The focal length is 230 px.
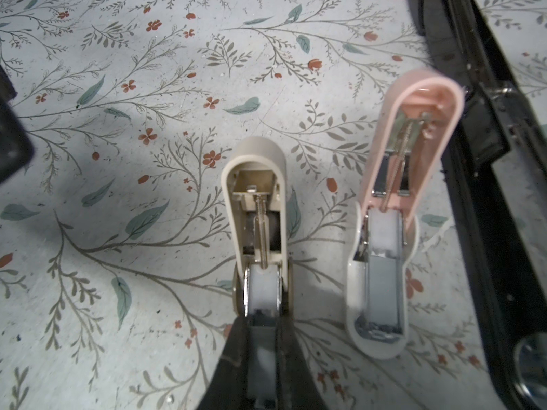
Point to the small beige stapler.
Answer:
(257, 198)

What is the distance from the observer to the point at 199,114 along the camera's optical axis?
0.578 ft

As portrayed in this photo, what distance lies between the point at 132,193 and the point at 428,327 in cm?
18.7

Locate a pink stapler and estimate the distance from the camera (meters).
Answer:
(405, 170), 0.104 meters

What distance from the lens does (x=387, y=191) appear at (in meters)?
0.11

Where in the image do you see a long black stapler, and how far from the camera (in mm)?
(501, 149), 114 mm

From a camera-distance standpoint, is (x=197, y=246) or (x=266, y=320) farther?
(x=197, y=246)

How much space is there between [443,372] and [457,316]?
24 millimetres

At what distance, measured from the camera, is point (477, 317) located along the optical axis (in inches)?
4.47

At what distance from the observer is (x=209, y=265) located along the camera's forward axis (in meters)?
0.13

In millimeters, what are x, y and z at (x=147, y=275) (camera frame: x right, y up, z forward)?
(-75, -39, 134)

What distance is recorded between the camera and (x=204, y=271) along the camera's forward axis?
13.2cm

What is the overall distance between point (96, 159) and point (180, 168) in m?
0.07

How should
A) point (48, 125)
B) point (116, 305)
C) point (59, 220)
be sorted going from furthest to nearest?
point (48, 125)
point (59, 220)
point (116, 305)

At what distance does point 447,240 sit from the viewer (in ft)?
0.42

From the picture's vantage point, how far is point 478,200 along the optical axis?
12.4 cm

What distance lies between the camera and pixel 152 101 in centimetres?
18.6

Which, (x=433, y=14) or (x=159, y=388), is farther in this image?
(x=433, y=14)

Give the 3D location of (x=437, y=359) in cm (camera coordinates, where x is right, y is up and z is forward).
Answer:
(7.4, -6.5, 10.9)

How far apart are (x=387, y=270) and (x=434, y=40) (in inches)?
6.41
